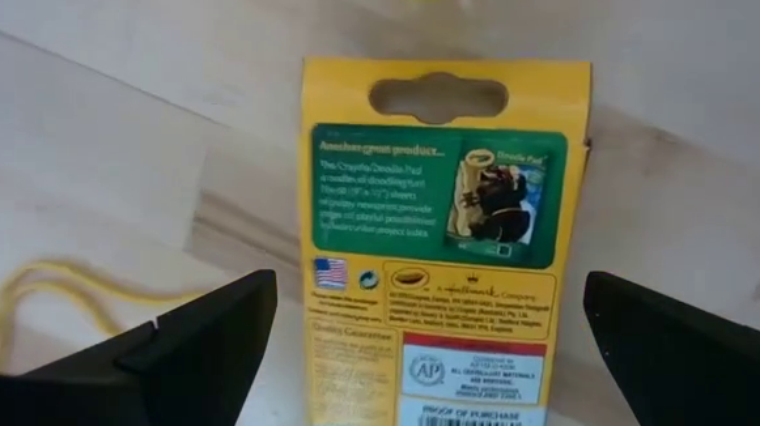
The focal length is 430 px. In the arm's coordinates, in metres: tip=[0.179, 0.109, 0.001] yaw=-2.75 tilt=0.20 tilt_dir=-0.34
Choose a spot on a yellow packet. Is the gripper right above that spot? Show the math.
Yellow packet: at (438, 201)
Where the gripper would land: (432, 286)
Offset right in the image ≈ 0.002 m
Offset up in the image ≈ 0.023 m
Image right, in the arm's axes = (cos(yaw), sin(yaw)) = (cos(-2.75), sin(-2.75)) = (-0.924, -0.382)
Image up, in the arm's axes = (-sin(yaw), cos(yaw)) = (0.382, -0.924)
Move = offset right × image right + offset up × image up = 0.002 × (-0.924, -0.382) + 0.023 × (0.382, -0.924) = (0.007, -0.022) m
Target = tip + move = (0.179, 0.109) + (0.007, -0.022) = (0.186, 0.087) m
Length of the move = √(0.007² + (-0.022)²) = 0.023 m
Lined up (within 0.02 m)? 0.023 ≥ 0.02, so no
